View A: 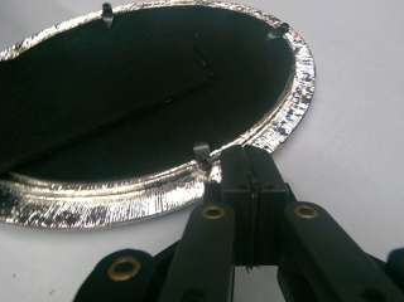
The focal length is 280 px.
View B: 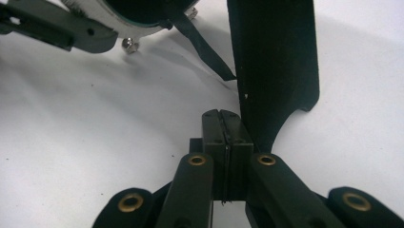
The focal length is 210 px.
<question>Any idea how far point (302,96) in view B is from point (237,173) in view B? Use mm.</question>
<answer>The distance is about 64 mm.</answer>
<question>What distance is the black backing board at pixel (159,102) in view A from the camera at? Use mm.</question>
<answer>I'd estimate 110 mm.</answer>
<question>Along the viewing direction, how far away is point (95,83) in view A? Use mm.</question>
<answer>117 mm.</answer>
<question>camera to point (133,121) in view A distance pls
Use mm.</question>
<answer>That's 104 mm.</answer>
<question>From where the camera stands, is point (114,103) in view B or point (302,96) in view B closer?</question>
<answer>The closer one is point (302,96) in view B.</answer>
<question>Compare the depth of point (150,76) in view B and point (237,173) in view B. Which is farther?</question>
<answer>Point (150,76) in view B is more distant.</answer>
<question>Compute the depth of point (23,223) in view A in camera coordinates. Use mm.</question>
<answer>Around 96 mm.</answer>
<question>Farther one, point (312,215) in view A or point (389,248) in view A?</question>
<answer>Looks like point (389,248) in view A.</answer>
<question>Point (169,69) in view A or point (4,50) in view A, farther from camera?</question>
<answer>The more distant is point (4,50) in view A.</answer>
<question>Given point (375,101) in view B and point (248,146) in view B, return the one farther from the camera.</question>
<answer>My answer is point (375,101) in view B.</answer>
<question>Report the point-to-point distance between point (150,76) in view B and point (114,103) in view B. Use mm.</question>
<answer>Just about 31 mm.</answer>
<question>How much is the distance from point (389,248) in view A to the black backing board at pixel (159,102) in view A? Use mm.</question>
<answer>Straight line: 106 mm.</answer>
